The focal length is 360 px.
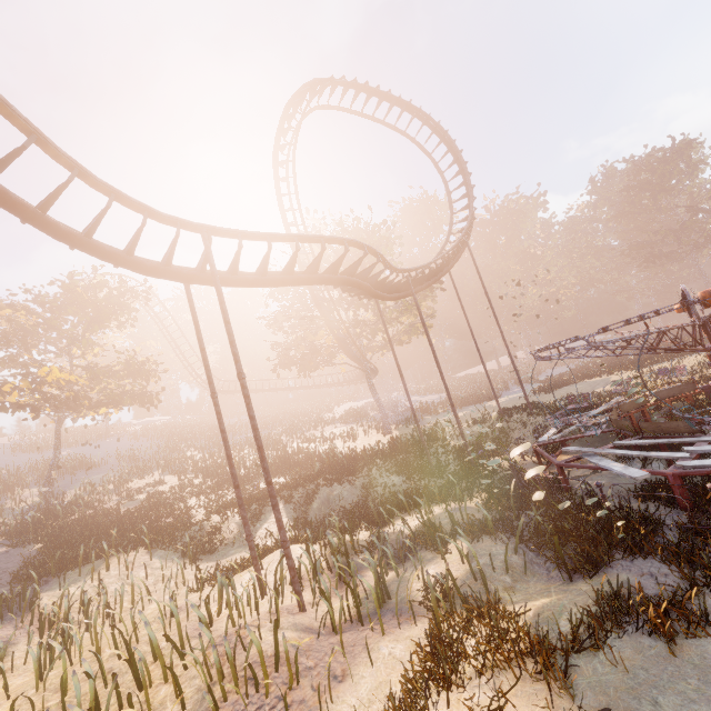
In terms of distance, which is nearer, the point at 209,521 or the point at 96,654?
the point at 96,654

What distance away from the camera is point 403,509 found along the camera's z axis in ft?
43.9

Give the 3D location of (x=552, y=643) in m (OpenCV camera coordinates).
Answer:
(2.81, 4.11, 5.07)

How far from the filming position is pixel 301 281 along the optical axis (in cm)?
1157

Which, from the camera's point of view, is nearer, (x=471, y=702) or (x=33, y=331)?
(x=471, y=702)

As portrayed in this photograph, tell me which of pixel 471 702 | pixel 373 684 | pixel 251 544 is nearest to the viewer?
pixel 471 702

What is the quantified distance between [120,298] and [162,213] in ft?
71.1

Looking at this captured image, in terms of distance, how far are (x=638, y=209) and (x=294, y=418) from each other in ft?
221

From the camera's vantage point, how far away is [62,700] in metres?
6.33

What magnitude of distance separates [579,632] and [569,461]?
19.8 ft

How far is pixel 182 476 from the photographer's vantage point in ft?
90.8

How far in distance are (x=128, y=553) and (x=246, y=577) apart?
6.37m

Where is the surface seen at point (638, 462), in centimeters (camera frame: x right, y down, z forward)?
(854, 324, 1073)

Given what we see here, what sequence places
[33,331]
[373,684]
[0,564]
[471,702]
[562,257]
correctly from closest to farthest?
[471,702], [373,684], [0,564], [33,331], [562,257]

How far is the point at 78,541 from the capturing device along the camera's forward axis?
16062mm

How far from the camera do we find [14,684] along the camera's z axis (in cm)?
834

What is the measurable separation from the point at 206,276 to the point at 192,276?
35 cm

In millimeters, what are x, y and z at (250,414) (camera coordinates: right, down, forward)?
(-2501, 1416, 8469)

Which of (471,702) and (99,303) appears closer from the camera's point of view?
(471,702)

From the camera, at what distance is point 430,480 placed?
54.6 ft

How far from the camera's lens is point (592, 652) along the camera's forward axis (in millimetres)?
4852

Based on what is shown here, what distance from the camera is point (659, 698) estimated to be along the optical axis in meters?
4.02

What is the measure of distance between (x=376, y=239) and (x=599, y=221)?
6892 centimetres
